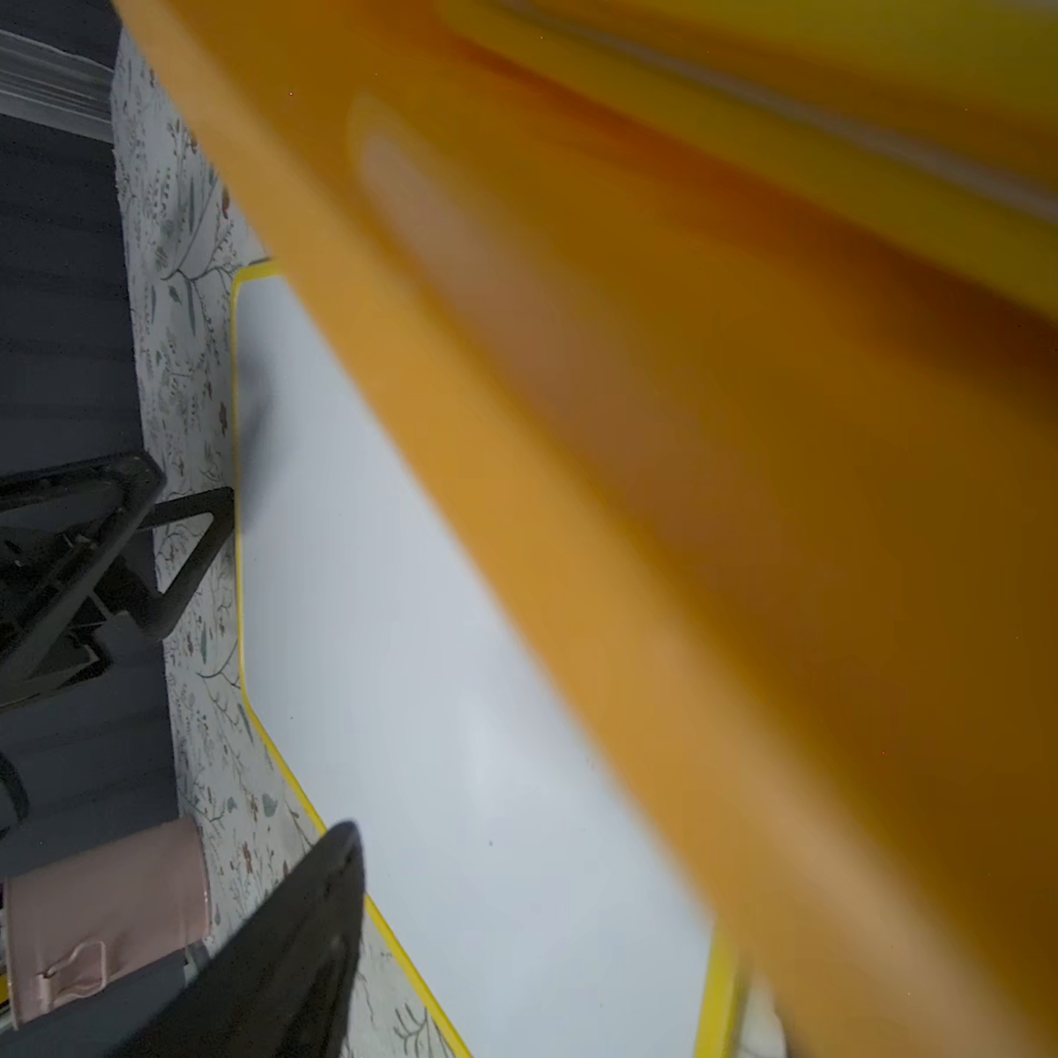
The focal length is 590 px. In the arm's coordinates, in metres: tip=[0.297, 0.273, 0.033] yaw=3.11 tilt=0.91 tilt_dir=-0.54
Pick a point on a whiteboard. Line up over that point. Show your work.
Whiteboard: pixel (541, 912)
Spot straight below the gripper: (672, 803)
Error right in the image: about -0.039 m
Error up in the image: about -0.041 m
Image right, in the arm's axes = (cos(yaw), sin(yaw)) = (cos(3.11), sin(3.11)) = (-1.000, 0.032)
Image up, in the arm's axes = (-sin(yaw), cos(yaw)) = (-0.032, -1.000)
Move = error right * image right + error up * image up = -0.039 * (-1.000, 0.032) + (-0.041) * (-0.032, -1.000) = (0.040, 0.040) m
New position = tip + move = (0.297, 0.273) + (0.040, 0.040) = (0.337, 0.313) m
Length of the move = sqrt(0.040^2 + 0.040^2) = 0.057 m
Already lined up (within 0.02 m)? 0.057 >= 0.02, so no
